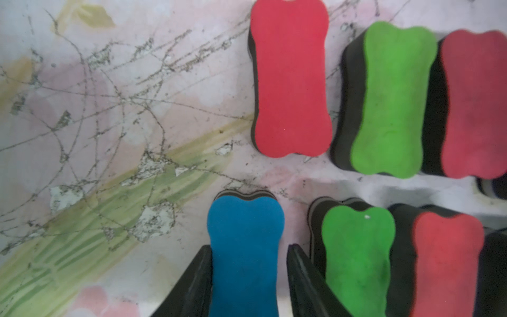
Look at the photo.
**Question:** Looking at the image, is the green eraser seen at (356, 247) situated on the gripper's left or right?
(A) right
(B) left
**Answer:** A

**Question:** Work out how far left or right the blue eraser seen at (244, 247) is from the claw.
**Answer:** 0.3cm left

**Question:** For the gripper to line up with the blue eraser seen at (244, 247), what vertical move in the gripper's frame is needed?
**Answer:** 1.0cm up

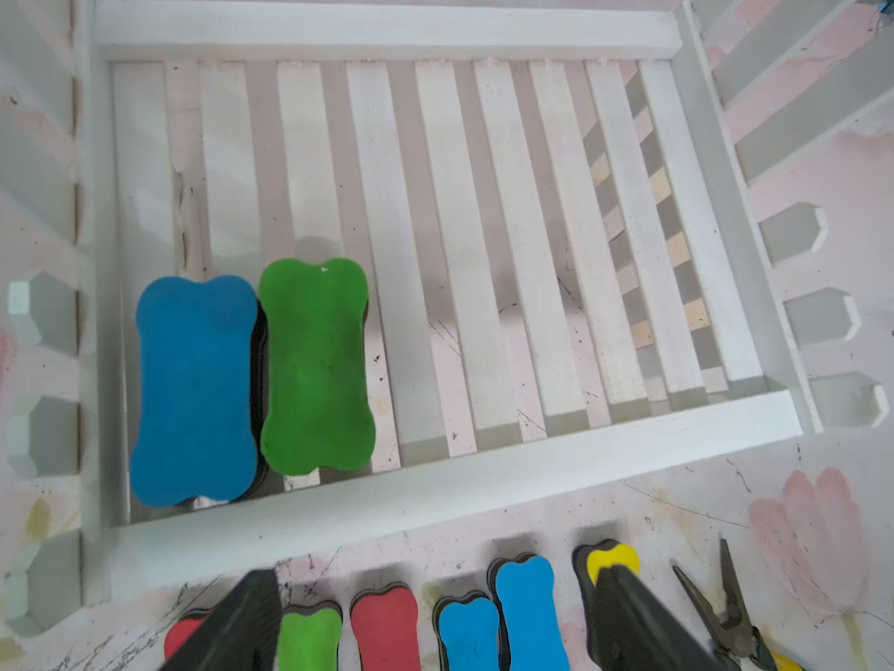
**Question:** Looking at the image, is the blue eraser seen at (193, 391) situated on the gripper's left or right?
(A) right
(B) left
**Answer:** B

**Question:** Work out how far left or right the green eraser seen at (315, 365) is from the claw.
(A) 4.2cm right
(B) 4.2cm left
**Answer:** B

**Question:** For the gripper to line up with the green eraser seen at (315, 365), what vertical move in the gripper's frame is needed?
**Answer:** 0.8cm up

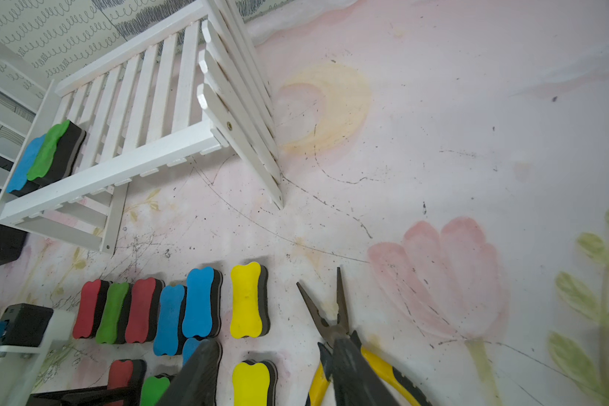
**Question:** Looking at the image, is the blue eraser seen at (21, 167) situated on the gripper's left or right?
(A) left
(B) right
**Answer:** A

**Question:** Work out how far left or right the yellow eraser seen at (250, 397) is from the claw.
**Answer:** 2.0cm left

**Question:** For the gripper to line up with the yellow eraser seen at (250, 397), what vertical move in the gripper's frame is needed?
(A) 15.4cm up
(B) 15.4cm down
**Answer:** B

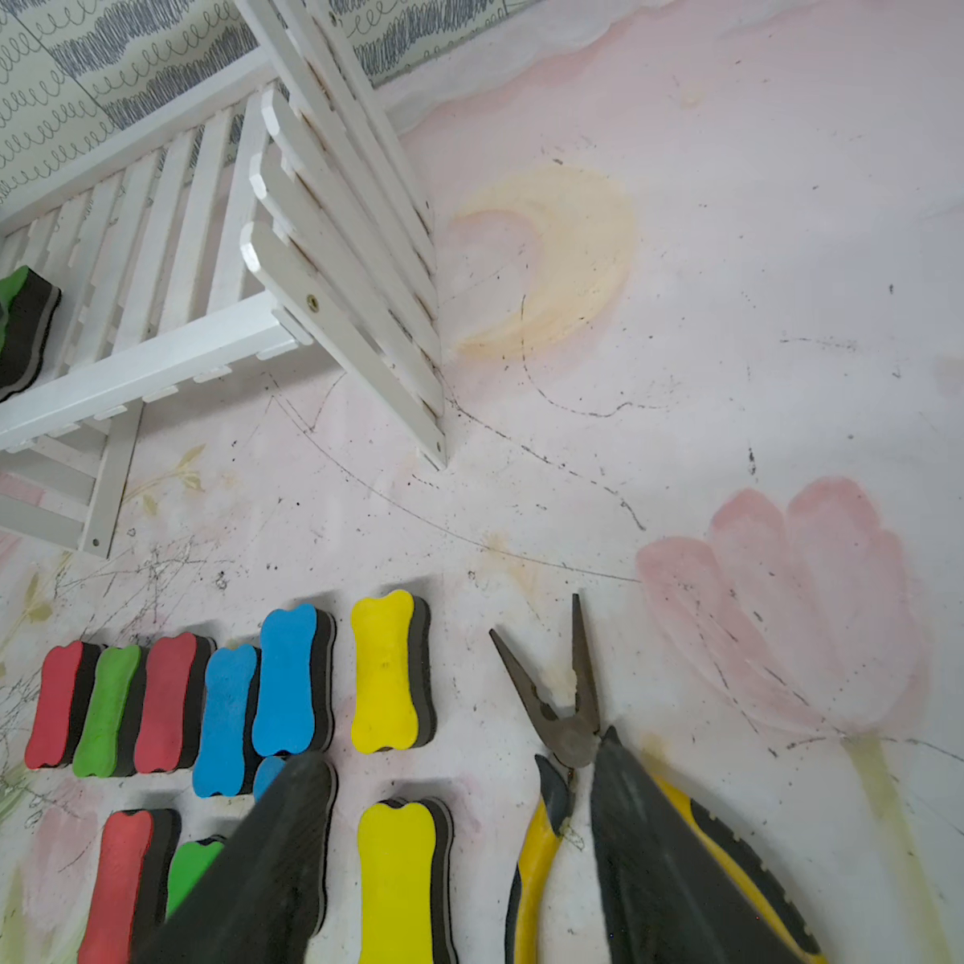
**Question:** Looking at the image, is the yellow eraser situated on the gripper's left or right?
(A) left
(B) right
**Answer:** A

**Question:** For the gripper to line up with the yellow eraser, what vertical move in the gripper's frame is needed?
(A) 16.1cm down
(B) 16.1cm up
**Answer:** A

